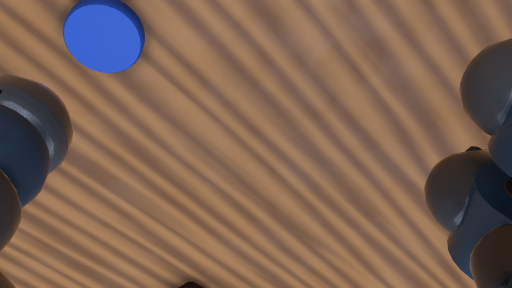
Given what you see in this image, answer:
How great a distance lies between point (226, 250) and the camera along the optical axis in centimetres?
43.7

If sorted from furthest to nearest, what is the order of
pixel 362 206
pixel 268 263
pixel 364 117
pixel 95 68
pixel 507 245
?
pixel 268 263
pixel 362 206
pixel 364 117
pixel 95 68
pixel 507 245

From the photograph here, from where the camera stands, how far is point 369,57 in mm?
322

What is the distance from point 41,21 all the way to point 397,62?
8.97 inches

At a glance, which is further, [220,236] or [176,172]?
[220,236]

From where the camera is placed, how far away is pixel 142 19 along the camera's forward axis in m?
0.299

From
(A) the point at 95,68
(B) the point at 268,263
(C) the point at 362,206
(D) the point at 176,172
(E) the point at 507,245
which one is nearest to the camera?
(E) the point at 507,245

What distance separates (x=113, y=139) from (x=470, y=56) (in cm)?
25.5

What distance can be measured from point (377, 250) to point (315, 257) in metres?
0.057

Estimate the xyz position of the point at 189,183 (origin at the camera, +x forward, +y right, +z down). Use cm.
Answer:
(38.5, -5.3, 3.1)

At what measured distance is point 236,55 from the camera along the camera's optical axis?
0.317 metres

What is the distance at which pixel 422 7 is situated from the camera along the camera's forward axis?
0.302 m

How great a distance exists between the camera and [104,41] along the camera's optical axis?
0.296m

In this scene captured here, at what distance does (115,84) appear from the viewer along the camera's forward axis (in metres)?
0.327

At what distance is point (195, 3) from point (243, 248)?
22.9 centimetres

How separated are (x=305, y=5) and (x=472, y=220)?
0.709 feet

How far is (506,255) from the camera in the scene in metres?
0.096

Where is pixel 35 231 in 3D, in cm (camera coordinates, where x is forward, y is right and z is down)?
(41.2, -18.6, 7.4)

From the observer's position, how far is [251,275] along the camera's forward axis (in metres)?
0.461

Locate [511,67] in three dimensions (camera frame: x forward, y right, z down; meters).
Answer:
(0.093, 0.049, -0.015)

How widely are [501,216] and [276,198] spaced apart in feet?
0.991

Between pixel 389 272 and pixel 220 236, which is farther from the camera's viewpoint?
pixel 389 272

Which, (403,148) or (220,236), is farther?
(220,236)
